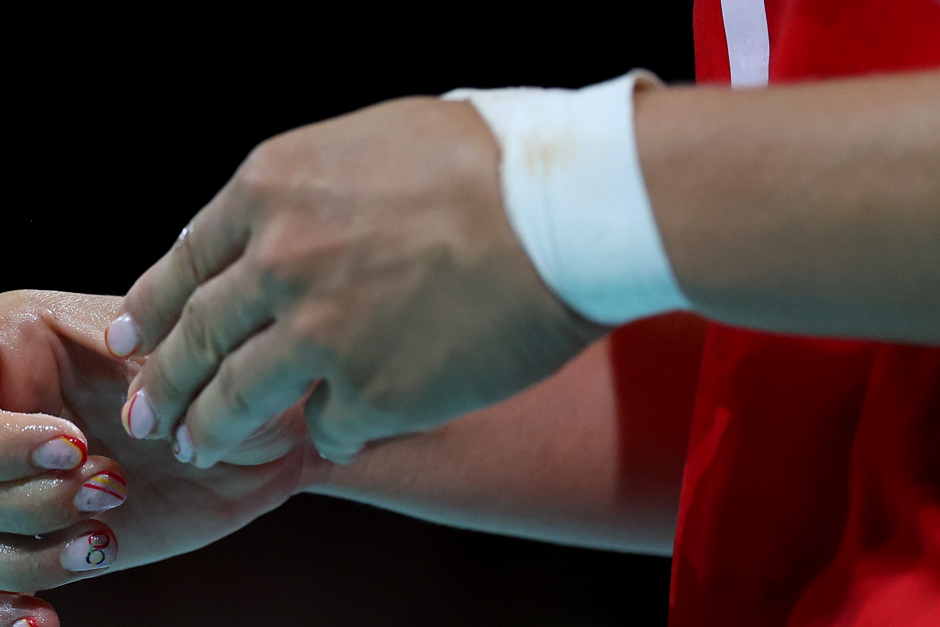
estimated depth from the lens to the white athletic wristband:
34.5 cm
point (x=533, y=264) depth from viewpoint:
34.9 cm
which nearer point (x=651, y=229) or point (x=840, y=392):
point (x=651, y=229)
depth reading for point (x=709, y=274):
34.2 cm
